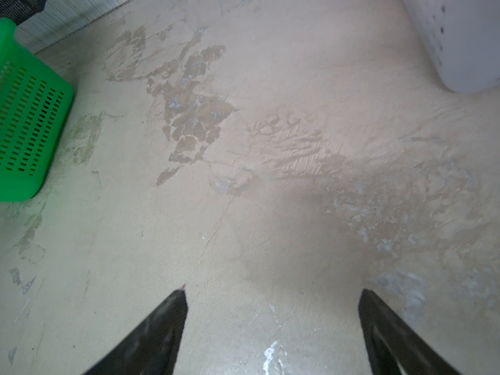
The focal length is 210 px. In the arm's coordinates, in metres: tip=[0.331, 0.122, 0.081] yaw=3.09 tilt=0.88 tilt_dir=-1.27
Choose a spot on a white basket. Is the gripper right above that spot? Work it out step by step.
White basket: pixel (492, 42)
Going straight down, the gripper lands at: (305, 290)
Error right in the picture ≈ 0.106 m
Error up in the picture ≈ 0.101 m
Picture right, in the arm's axes = (cos(yaw), sin(yaw)) = (cos(3.09), sin(3.09)) = (-0.999, 0.052)
Picture up, in the arm's axes = (-sin(yaw), cos(yaw)) = (-0.052, -0.999)
Move = error right * picture right + error up * picture up = 0.106 * (-0.999, 0.052) + 0.101 * (-0.052, -0.999) = (-0.111, -0.095) m
New position = tip + move = (0.331, 0.122) + (-0.111, -0.095) = (0.220, 0.027) m
Length of the move = sqrt((-0.111)^2 + (-0.095)^2) = 0.146 m
Lined up (within 0.02 m)? 0.146 >= 0.02, so no
